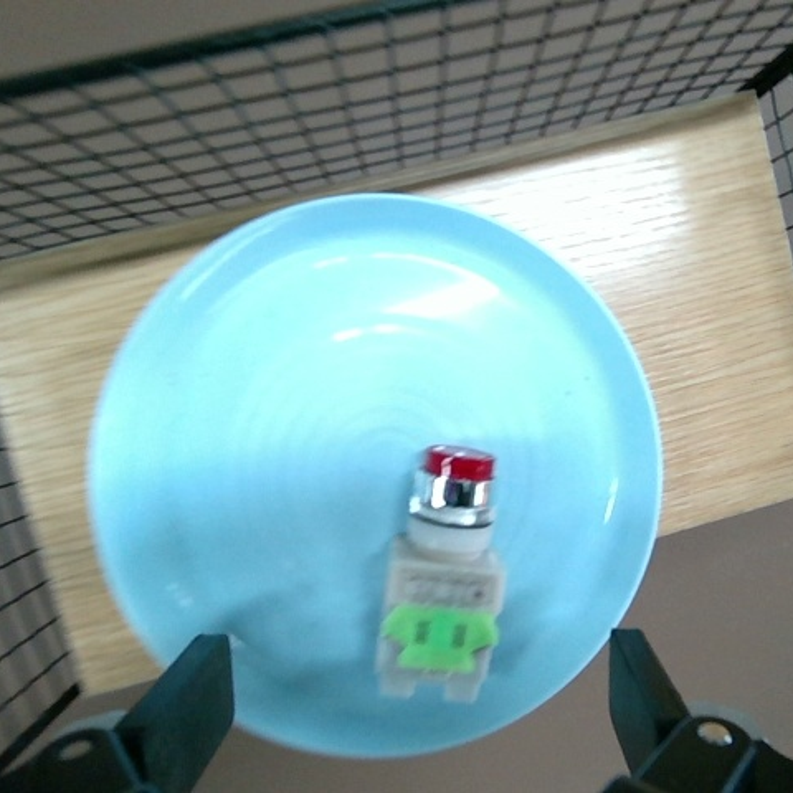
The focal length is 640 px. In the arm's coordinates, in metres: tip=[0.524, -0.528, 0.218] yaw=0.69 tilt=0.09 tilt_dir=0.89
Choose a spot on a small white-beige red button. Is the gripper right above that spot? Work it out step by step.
Small white-beige red button: pixel (446, 570)
Where the gripper would land: (421, 596)
Error right in the picture ≈ 0.009 m
Error up in the picture ≈ 0.007 m
Picture right, in the arm's axes = (cos(yaw), sin(yaw)) = (cos(0.69), sin(0.69)) = (0.771, 0.637)
Picture up, in the arm's axes = (-sin(yaw), cos(yaw)) = (-0.637, 0.771)
Move = error right · picture right + error up · picture up = 0.009 · (0.771, 0.637) + 0.007 · (-0.637, 0.771) = (0.002, 0.011) m
New position = tip + move = (0.524, -0.528) + (0.002, 0.011) = (0.526, -0.517) m
Length of the move = √(0.002² + 0.011²) = 0.011 m
Lined up (within 0.02 m)? 0.011 < 0.02, so yes
